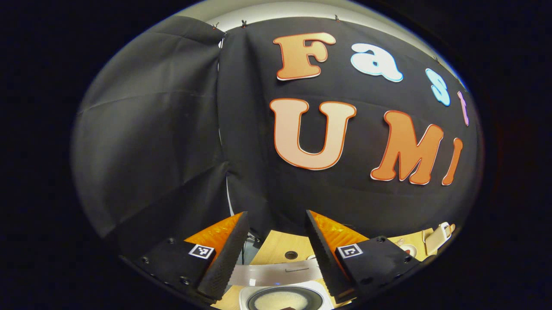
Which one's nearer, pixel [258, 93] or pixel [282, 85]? Pixel [282, 85]
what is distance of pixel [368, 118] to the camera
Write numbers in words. Forty centimetres
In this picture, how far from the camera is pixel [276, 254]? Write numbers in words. Forty-six centimetres
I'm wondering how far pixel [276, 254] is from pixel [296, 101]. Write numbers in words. Seventy-five centimetres
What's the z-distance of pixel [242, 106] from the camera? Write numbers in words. Sixty-three centimetres
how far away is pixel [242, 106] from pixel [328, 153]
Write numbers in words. Forty-eight centimetres
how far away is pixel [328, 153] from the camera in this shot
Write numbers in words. Fifty-two centimetres
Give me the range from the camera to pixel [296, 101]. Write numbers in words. Fifty-two centimetres
